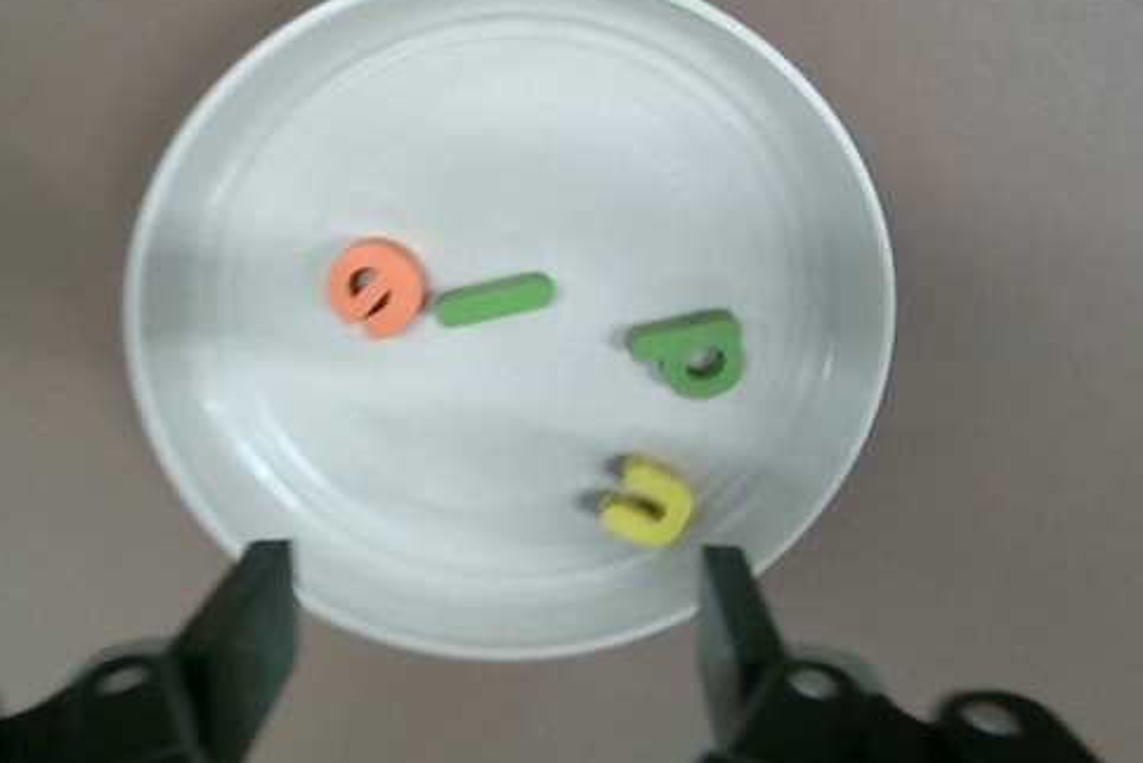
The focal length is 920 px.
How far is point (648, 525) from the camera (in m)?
0.273
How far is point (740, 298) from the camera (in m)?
0.259
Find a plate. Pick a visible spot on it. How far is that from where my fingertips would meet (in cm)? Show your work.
Where the fingertips would meet: pixel (503, 584), depth ~ 16.4 cm
Plate: pixel (575, 124), depth ~ 24.2 cm
Ahead = object depth - fingertip depth = 24.2 - 16.4 = 7.8 cm
Right of the fingertips ~ 1.4 cm
Down from the fingertips ~ -9.3 cm
Straight-line distance = sqrt(ahead**2 + right**2 + down**2) = sqrt(7.8**2 + 1.4**2 + (-9.3)**2) = 12.2 cm
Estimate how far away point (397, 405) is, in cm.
26.6
